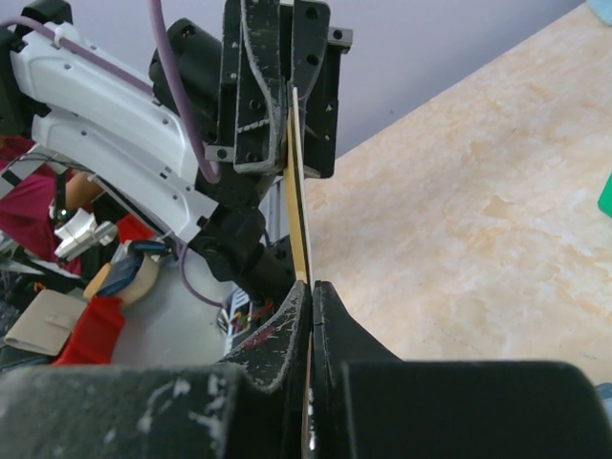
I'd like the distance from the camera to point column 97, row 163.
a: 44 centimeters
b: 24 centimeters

a

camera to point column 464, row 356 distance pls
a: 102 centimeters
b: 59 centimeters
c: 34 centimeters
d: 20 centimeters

c

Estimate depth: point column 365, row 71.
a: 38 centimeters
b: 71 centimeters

b

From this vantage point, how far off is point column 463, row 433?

3 centimeters

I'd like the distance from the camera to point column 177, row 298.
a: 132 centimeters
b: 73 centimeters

b

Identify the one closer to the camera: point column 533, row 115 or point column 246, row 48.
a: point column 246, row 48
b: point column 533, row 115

a

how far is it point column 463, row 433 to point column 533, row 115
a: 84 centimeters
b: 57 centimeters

b

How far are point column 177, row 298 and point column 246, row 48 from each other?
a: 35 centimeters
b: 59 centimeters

b

